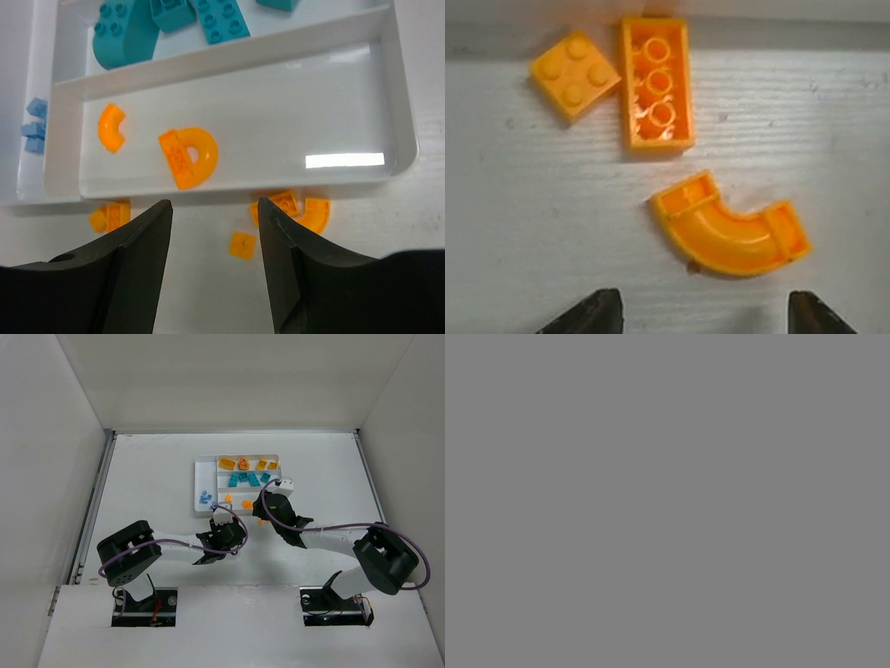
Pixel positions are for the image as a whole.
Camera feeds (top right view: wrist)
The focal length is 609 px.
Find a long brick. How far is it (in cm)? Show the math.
Position in the image: (658, 81)
Endpoints: (651, 16), (659, 153)
Span in the image = √((659 − 651)² + (153 − 16)²) = 137 px
True span ≈ 3.4 cm
Depth = focal length × true span ÷ span in the image = 609 × 3.4 ÷ 137 = 15.1 cm
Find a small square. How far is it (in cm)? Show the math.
Position in the image: (574, 72)
Endpoints: (546, 97), (601, 52)
Span in the image = √((601 − 546)² + (97 − 52)²) = 71 px
True span ≈ 1.7 cm
Depth = focal length × true span ÷ span in the image = 609 × 1.7 ÷ 71 = 14.6 cm
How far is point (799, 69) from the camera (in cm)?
17.2
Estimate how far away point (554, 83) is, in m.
0.145
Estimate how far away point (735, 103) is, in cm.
16.6
